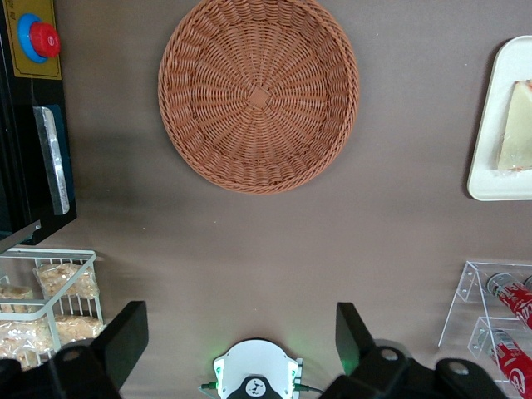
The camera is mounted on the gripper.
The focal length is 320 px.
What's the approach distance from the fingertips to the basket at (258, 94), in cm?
37.2
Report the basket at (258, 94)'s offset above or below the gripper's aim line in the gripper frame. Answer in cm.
up 16.4
